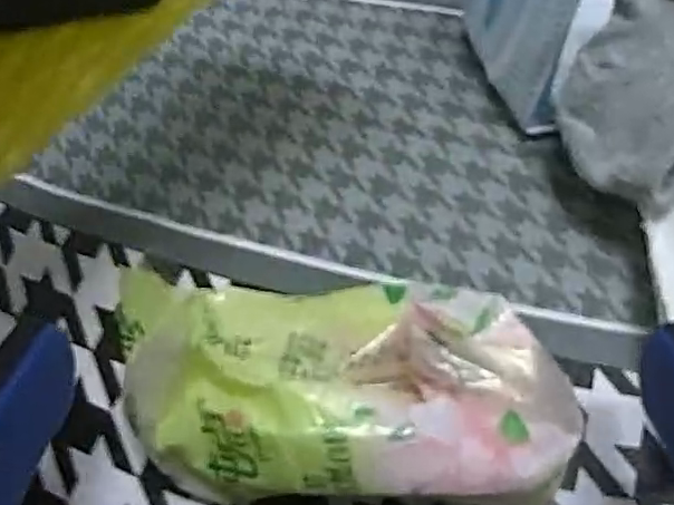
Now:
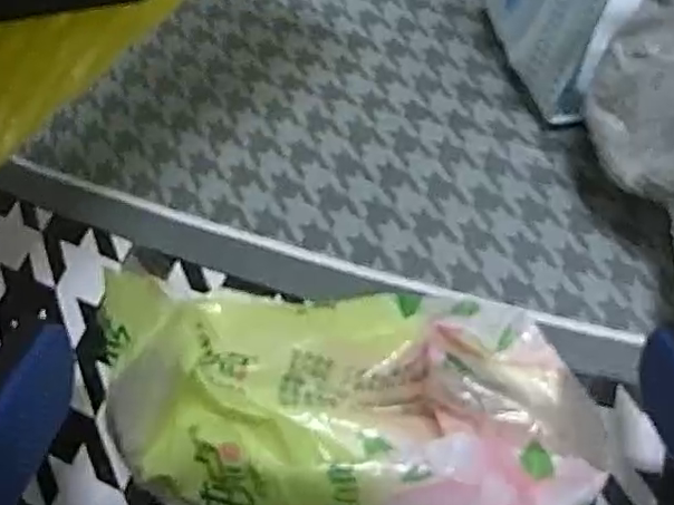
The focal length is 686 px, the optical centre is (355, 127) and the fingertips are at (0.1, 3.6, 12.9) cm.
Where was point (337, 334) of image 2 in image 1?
[330, 319]
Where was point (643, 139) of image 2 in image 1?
[612, 143]
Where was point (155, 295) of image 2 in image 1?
[165, 289]
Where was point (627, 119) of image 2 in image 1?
[596, 124]
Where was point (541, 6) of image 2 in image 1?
[516, 25]
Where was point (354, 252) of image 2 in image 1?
[347, 255]
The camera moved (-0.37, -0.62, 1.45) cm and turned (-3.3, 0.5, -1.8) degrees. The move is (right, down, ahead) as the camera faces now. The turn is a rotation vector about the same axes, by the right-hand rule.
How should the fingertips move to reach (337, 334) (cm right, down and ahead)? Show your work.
In image 1: (330, 319)
Lens distortion: small
Without the rotation = (330, 319) rotated by (3.3, -0.5, 1.8) degrees = (319, 276)
Shift in y = 276 − 334 = -58 px
Pixels from centre = 276 − 127 = 149 px
Depth = (focal length × move down − pixels from centre × move ahead) ÷ shift = (686 × (-0.62) − 149 × 1.45) ÷ (-58) = (-425.32 − 216.05) ÷ (-58) = -641.37 ÷ (-58) = 11.1 cm
Right of the camera ≈ -0.3 cm
Down from the camera ≈ 3.5 cm
Offset = (right, down, depth) − fingertips = (-0.3, 3.5, 11.1) − (0.1, 3.6, 12.9) = (-0.4, -0.1, -1.8) cm
Between the fingers? yes
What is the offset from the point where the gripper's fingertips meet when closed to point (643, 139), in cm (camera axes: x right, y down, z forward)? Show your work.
In image 1: (612, 143)
Lens distortion: too large to triangulate
Depth ≈ 14.1 cm
Right of the camera ≈ 6.3 cm
Down from the camera ≈ 0.3 cm
Offset = (right, down, depth) − fingertips = (6.3, 0.3, 14.1) − (0.1, 3.6, 12.9) = (6.2, -3.3, 1.2) cm
Between the fingers? no
